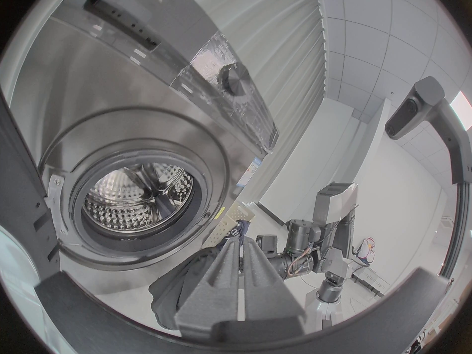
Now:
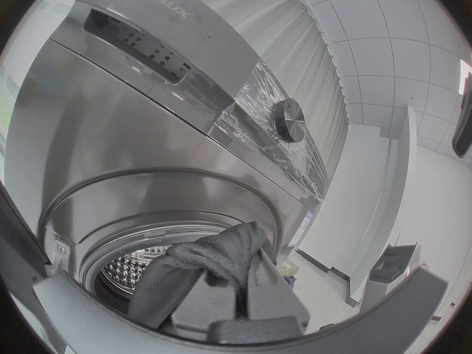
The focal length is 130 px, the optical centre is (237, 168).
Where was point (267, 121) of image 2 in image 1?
[215, 77]
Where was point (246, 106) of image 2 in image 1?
[198, 66]
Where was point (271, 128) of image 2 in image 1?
[218, 83]
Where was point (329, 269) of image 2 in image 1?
[284, 223]
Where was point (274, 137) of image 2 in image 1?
[219, 90]
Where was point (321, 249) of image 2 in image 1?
[278, 204]
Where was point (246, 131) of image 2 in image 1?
[198, 84]
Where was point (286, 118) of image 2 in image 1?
[231, 77]
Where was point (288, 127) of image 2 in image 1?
[231, 83]
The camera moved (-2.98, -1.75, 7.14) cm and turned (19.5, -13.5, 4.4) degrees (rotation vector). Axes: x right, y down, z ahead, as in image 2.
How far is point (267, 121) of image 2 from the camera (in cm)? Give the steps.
In image 1: (215, 77)
Lens distortion: too large to triangulate
Estimated depth ≈ 13.8 cm
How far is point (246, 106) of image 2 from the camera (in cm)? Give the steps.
In image 1: (198, 66)
Lens distortion: too large to triangulate
Estimated depth ≈ 11.7 cm
